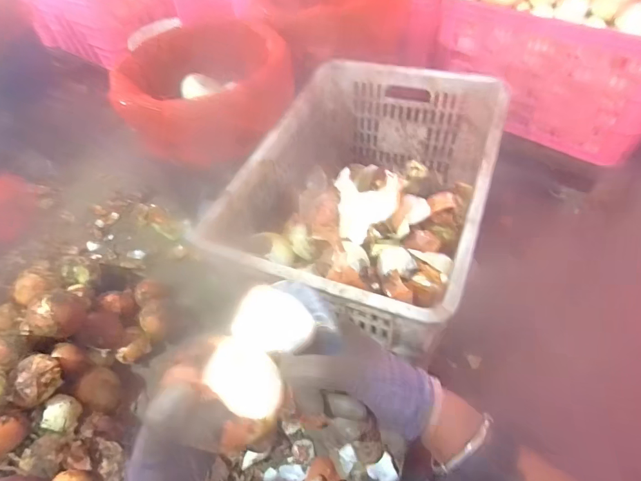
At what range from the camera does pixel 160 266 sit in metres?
1.04

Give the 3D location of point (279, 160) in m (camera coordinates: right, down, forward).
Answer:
(-0.075, -0.142, 0.696)

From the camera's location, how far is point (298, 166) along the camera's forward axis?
79.6 centimetres

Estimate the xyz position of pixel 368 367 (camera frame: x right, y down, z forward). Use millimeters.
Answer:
(35, 97, 308)

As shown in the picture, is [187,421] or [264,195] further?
[264,195]

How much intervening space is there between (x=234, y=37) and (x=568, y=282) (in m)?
0.92

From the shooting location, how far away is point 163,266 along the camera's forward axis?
41.10 inches

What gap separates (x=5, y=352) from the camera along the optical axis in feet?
2.17

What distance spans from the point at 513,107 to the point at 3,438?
51.08 inches

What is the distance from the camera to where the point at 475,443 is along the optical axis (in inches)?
11.97

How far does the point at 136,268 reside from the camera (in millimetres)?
1040

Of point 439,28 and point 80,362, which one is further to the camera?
point 439,28

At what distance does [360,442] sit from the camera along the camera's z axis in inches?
13.54

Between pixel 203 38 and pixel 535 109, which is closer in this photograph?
pixel 203 38

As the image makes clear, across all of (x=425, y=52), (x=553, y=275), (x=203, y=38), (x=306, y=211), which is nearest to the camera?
(x=306, y=211)

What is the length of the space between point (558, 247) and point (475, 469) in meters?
0.84

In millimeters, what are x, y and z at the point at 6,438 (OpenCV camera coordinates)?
(-534, 337, 633)

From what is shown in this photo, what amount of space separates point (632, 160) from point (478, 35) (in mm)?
767

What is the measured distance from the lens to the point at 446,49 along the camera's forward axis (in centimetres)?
107.5

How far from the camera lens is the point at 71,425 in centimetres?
66.5

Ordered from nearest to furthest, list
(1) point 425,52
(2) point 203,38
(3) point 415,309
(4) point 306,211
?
1. (3) point 415,309
2. (4) point 306,211
3. (2) point 203,38
4. (1) point 425,52

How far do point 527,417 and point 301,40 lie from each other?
97.1cm

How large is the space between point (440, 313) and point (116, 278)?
0.83m
